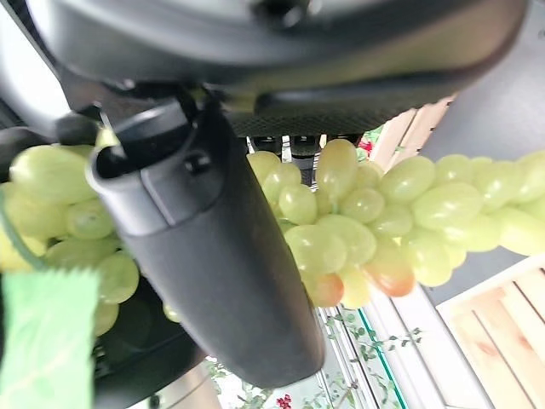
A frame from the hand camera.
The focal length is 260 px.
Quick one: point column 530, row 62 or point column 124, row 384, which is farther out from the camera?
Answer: Point column 530, row 62
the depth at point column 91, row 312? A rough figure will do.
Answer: Approx. 9 cm
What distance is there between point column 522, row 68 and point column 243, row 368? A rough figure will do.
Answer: Approx. 55 cm
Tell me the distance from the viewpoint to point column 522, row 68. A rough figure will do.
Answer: Approx. 37 cm
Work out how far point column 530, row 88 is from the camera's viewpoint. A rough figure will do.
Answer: Approx. 37 cm
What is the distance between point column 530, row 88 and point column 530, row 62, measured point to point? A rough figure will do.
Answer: Approx. 4 cm
